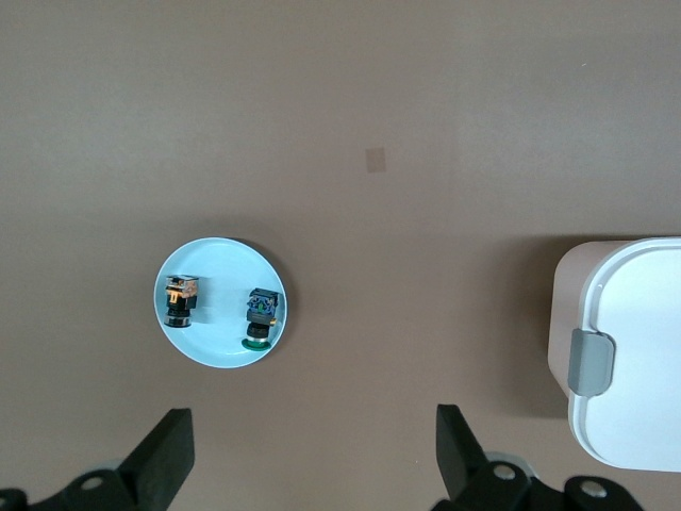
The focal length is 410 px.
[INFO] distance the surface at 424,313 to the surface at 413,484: 26.6 centimeters.
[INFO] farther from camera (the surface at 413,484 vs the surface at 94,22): The surface at 413,484.
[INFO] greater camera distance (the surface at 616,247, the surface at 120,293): The surface at 120,293.
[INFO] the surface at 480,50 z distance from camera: 47.6 centimeters.
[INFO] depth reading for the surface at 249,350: 57.1 centimeters.
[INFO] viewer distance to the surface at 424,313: 54.8 centimeters.
